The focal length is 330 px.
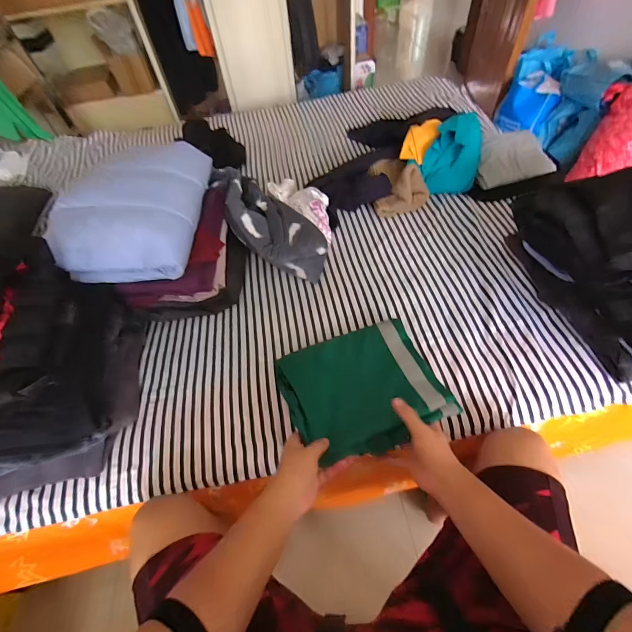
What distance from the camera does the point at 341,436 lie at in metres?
0.529

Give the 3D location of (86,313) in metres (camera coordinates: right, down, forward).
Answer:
(-0.437, -0.004, 0.622)

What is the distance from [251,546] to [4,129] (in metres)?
1.826

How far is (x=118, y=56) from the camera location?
5.858 feet

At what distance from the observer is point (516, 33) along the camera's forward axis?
5.699 ft

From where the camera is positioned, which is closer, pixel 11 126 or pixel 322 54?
pixel 11 126

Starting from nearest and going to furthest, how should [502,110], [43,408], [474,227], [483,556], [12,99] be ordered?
[483,556] < [43,408] < [474,227] < [12,99] < [502,110]

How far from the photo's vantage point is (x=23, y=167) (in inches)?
50.85

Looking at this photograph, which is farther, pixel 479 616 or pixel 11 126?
pixel 11 126

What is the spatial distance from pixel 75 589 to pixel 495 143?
1678mm

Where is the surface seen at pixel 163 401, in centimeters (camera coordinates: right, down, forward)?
(-31.7, 17.8, 67.9)

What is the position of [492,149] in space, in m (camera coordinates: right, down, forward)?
(0.511, -0.483, 0.946)

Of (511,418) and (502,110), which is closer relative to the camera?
(511,418)

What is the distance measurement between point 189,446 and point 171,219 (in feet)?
1.447

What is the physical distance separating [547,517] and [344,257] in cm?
65.8

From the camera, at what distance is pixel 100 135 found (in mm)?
1426

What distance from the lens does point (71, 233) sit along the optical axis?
613 millimetres

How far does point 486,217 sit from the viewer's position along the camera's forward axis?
913 millimetres

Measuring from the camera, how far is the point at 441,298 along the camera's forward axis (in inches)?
30.08

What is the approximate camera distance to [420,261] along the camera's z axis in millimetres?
845

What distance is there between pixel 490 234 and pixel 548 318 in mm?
281

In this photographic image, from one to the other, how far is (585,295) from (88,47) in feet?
9.331

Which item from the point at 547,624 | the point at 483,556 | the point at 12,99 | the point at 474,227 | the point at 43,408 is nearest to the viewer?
the point at 547,624
